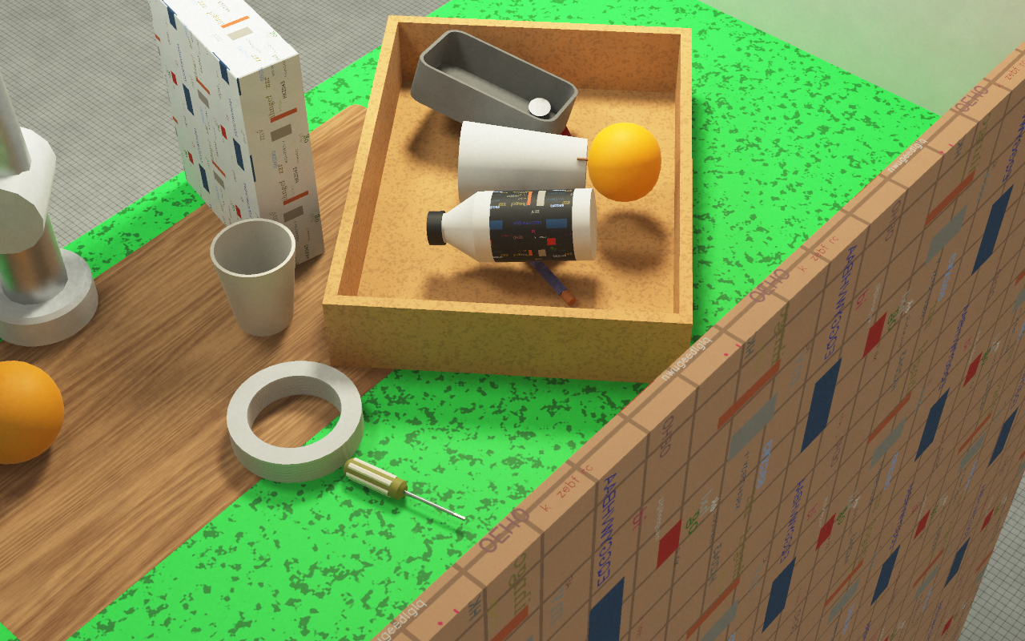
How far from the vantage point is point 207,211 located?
1414mm

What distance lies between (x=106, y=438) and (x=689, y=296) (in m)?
0.489

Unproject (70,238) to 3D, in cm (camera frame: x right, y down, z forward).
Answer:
(-76.8, -14.3, 262.3)

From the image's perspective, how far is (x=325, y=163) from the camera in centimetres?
146.1

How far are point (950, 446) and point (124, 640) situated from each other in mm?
732

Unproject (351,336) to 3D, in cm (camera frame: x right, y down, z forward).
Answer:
(-13.4, 1.3, 125.2)

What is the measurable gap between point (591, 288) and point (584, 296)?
0.038 ft

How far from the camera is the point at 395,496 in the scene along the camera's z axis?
1174 mm

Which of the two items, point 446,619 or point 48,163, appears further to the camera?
point 48,163

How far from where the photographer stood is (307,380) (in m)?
1.245

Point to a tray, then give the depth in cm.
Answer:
(492,79), 149.3 cm

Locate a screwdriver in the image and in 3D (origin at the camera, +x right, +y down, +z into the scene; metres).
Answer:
(384,482), at (-0.099, 0.126, 1.175)

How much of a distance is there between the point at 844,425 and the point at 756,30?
676mm

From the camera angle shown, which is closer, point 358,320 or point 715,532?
point 715,532

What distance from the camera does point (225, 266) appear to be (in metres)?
1.287

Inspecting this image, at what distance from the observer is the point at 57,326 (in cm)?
128.4

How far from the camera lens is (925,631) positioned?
5.774ft

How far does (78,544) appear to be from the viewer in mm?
1156

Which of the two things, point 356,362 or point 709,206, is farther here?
point 709,206
